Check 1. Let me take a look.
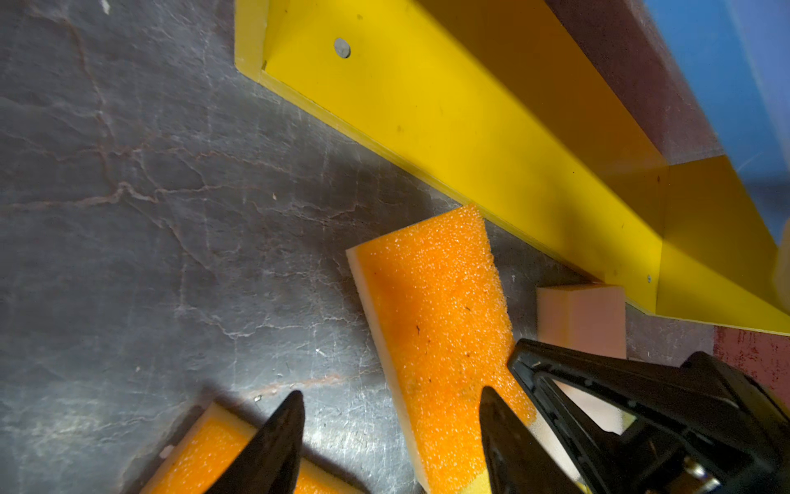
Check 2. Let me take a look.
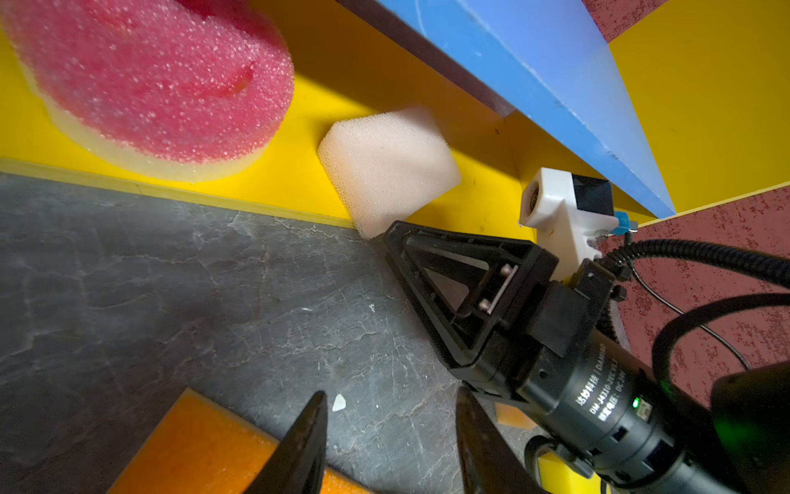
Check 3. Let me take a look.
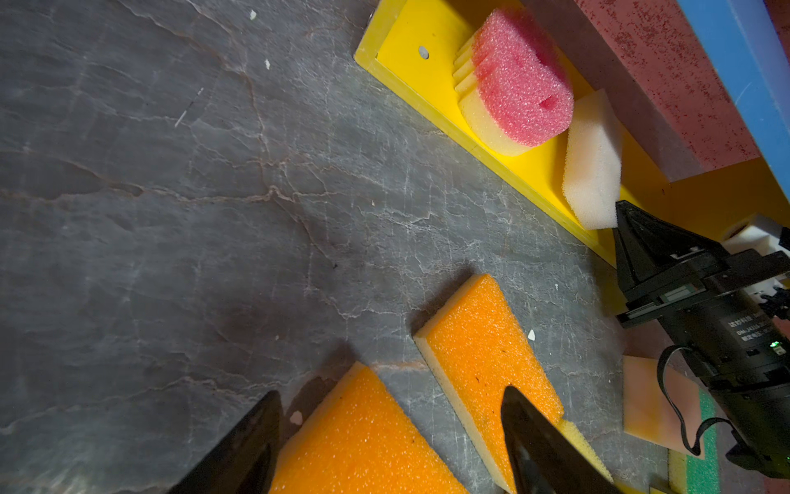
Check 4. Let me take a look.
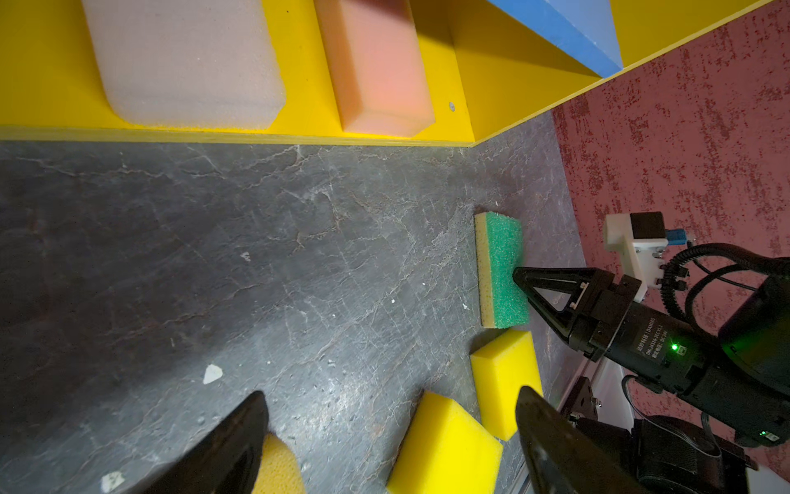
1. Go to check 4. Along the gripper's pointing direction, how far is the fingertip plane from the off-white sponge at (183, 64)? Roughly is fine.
8 cm
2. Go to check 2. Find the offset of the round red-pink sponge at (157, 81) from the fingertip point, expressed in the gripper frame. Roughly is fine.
left: 9 cm, up: 9 cm, forward: 6 cm
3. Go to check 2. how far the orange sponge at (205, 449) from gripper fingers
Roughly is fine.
8 cm
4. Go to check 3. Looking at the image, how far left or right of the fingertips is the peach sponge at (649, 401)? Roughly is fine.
right: 25 cm
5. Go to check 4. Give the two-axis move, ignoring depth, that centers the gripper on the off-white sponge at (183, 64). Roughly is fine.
left: 9 cm, up: 10 cm
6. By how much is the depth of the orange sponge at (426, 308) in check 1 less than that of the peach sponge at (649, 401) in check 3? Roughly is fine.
15 cm
